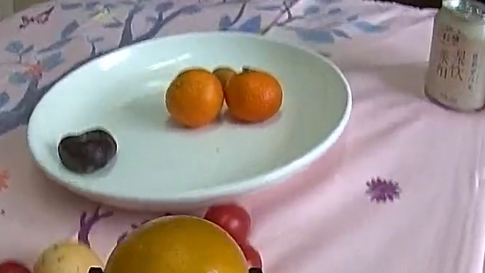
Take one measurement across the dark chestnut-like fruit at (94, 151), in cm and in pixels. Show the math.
Real size ≈ 4.3 cm
Opposite edges: (59, 159), (117, 146)
Size in the image = √((117 - 59)² + (159 - 146)²) = 59 px
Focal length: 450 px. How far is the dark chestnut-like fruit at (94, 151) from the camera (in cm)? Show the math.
Depth = focal length · real size / size in the image = 450 · 4.3 / 59 = 32.8 cm
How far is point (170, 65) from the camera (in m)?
0.443
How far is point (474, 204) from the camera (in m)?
0.264
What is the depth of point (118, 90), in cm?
42.4
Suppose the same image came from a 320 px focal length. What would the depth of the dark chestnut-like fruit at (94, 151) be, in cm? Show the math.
Depth = focal length · real size / size in the image = 320 · 4.3 / 59 = 23.3 cm
